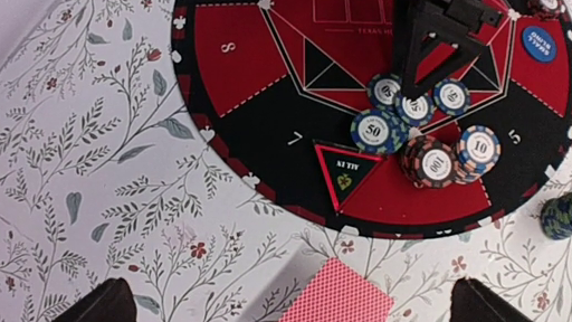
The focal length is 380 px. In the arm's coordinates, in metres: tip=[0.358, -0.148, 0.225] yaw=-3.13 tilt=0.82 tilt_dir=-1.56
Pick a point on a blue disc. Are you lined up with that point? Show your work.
Blue disc: pixel (541, 45)
Where the gripper would land if lowered vertically: (294, 271)
Error right in the picture ≈ 0.286 m
Error up in the picture ≈ 0.219 m
Picture right, in the arm's axes = (cos(yaw), sin(yaw)) = (cos(-3.13), sin(-3.13)) = (-1.000, -0.012)
Picture up, in the arm's axes = (-sin(yaw), cos(yaw)) = (0.012, -1.000)
Move = error right · picture right + error up · picture up = 0.286 · (-1.000, -0.012) + 0.219 · (0.012, -1.000) = (-0.283, -0.222) m
Target = tip + move = (0.358, -0.148) + (-0.283, -0.222) = (0.075, -0.370) m
Distance to move = √((-0.283)² + (-0.222)²) = 0.360 m
Lined up (within 0.02 m)? 0.360 ≥ 0.02, so no
